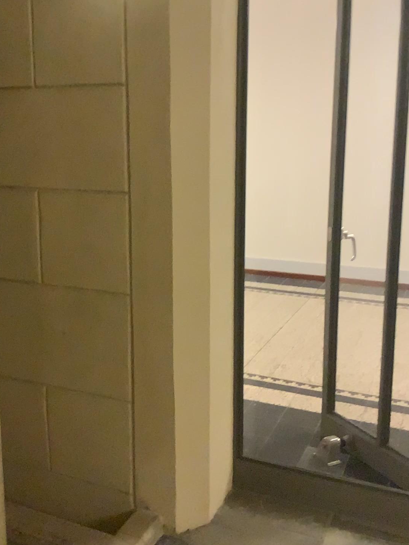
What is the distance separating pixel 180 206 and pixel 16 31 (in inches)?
37.2

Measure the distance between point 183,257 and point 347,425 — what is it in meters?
1.37

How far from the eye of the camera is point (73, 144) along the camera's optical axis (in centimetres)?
224

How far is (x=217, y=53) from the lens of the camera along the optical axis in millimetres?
2189

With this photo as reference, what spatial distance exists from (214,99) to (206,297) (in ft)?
2.44

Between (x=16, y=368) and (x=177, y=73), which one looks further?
(x=16, y=368)

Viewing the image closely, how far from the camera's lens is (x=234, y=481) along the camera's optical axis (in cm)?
270

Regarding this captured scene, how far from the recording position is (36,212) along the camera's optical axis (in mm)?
2357

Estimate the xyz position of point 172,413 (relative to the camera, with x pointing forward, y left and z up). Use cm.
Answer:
(230, 12, -53)

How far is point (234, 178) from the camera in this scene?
7.86 feet

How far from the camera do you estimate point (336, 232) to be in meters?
3.02

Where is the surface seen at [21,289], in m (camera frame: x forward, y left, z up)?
(2.46, 0.75, -0.07)

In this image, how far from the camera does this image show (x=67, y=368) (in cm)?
244

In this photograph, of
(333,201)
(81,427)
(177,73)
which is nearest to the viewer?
(177,73)

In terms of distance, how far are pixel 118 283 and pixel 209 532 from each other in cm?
104

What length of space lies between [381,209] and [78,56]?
194 centimetres

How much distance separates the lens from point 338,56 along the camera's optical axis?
2689 millimetres

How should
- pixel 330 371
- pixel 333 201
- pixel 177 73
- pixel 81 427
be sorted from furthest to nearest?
pixel 333 201 → pixel 330 371 → pixel 81 427 → pixel 177 73

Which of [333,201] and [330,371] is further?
[333,201]

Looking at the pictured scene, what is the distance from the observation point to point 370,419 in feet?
11.5

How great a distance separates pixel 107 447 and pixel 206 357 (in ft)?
1.83

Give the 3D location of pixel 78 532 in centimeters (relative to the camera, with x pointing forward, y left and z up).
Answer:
(229, 47, -96)

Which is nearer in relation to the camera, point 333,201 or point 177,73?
point 177,73
